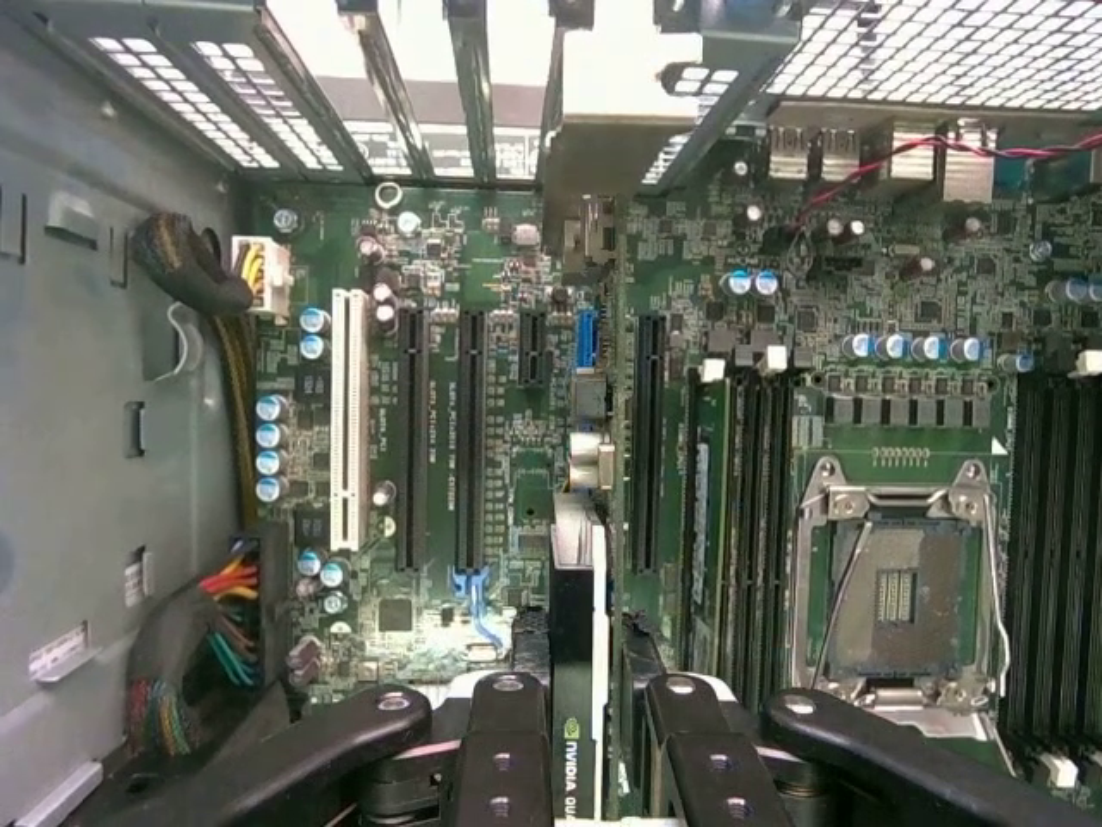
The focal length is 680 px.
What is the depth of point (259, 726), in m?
0.194
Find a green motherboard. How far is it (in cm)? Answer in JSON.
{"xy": [519, 517], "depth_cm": 23.9}
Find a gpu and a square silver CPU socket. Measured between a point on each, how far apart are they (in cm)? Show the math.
Gpu: pixel (579, 671), depth ≈ 12.8 cm
Square silver CPU socket: pixel (894, 584), depth ≈ 24.7 cm
Gap across the image ≈ 12.2 cm
Depth gap = 24.7 − 12.8 = 11.9 cm
Total distance = √(gap across the image² + depth gap²) = √(12.2² + 11.9²) = 17.0 cm
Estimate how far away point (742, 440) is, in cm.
24.0
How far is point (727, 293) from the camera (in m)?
0.235
